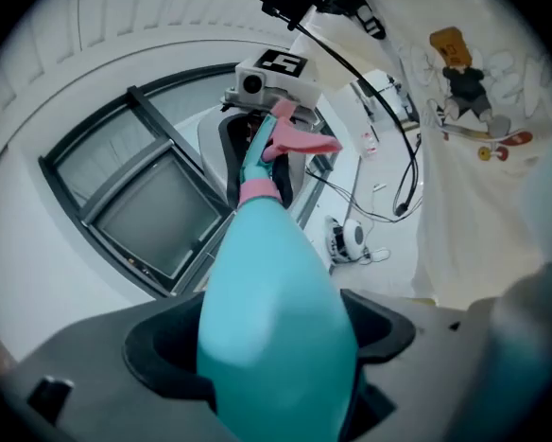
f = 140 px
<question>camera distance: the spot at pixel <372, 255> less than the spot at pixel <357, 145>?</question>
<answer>yes</answer>
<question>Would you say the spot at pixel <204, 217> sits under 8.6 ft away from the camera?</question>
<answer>yes</answer>
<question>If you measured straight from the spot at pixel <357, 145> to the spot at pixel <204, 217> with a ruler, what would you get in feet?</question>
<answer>10.1</answer>
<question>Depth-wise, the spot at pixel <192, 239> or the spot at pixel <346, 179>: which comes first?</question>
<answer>spot at pixel <192, 239></answer>
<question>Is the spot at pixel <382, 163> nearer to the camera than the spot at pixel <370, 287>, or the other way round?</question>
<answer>spot at pixel <370, 287></answer>
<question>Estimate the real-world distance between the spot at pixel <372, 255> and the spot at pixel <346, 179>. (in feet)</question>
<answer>4.4</answer>
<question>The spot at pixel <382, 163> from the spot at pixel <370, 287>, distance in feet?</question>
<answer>7.2</answer>
